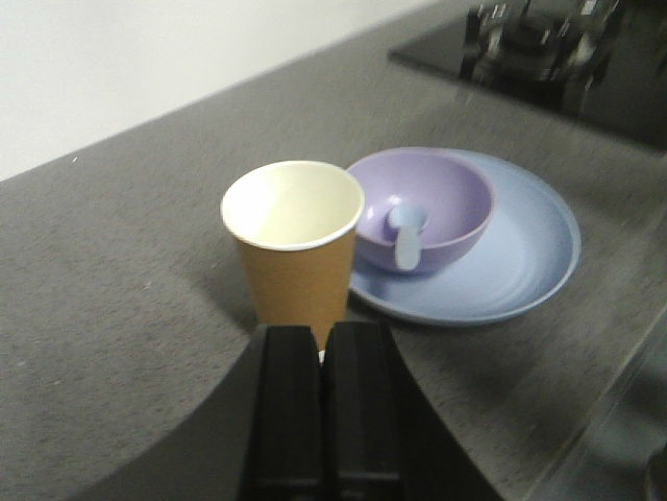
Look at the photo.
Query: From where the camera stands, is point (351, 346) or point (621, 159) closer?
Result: point (351, 346)
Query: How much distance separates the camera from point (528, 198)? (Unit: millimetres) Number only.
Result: 486
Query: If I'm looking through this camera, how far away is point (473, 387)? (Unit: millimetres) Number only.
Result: 359
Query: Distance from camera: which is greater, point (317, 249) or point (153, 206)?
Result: point (153, 206)
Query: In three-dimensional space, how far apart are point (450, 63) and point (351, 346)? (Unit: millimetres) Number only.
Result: 718
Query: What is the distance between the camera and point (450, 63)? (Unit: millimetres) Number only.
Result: 747
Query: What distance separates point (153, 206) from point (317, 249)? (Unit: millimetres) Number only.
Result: 304
